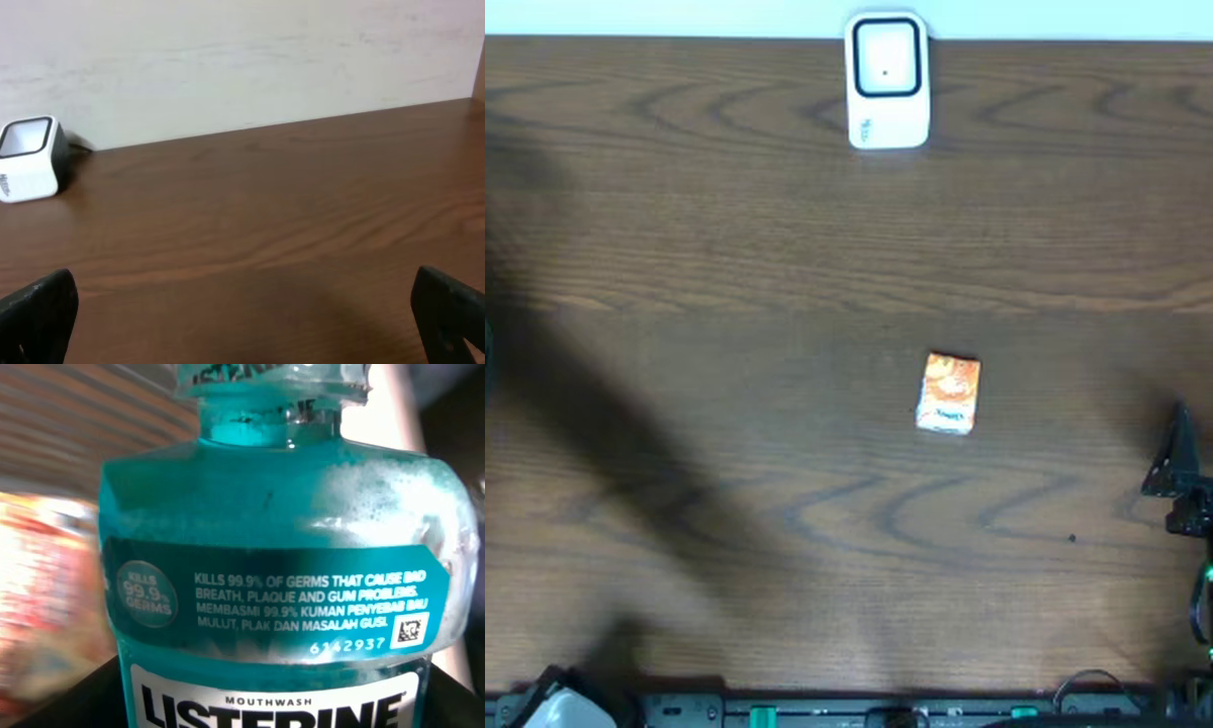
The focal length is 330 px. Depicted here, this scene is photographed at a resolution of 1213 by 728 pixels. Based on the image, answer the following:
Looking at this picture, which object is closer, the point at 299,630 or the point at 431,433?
the point at 299,630

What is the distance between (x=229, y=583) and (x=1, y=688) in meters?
0.36

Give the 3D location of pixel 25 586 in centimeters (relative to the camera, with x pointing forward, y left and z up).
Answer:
(33.4, 21.2, -4.0)

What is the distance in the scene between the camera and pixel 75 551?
0.37 meters

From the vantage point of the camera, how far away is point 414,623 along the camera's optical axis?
0.05m

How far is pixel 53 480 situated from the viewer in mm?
373

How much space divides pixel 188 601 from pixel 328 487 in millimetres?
29

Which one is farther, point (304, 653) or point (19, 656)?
point (19, 656)

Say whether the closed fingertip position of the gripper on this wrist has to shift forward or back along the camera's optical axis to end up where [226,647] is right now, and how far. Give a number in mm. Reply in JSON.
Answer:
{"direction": "back", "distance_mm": 41}

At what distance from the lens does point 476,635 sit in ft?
1.68

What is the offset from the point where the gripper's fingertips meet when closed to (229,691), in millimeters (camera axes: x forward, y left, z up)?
(-38, 8, 9)

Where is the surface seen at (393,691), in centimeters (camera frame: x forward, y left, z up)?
(5.7, -2.7, -2.6)

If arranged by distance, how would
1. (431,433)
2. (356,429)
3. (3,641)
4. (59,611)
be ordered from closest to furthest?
(3,641) < (59,611) < (431,433) < (356,429)

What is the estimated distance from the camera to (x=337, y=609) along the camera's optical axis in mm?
51

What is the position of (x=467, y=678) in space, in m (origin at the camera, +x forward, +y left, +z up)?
(0.526, -0.381, -0.224)

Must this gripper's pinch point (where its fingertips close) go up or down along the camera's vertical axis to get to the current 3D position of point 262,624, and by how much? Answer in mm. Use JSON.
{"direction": "up", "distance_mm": 21}

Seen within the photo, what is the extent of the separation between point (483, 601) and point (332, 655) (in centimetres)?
58.9

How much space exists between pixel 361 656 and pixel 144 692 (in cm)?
4.1

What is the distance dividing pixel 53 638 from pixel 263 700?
1.158 feet

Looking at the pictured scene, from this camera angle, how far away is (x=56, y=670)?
33.9cm

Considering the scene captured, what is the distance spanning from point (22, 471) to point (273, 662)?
15.46 inches

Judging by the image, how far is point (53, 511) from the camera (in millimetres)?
367

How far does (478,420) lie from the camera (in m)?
0.48

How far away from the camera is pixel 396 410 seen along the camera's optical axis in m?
0.55

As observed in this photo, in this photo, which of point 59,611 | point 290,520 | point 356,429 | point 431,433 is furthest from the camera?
point 356,429

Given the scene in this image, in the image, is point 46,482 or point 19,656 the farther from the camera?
point 46,482

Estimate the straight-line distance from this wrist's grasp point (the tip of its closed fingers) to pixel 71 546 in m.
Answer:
0.34
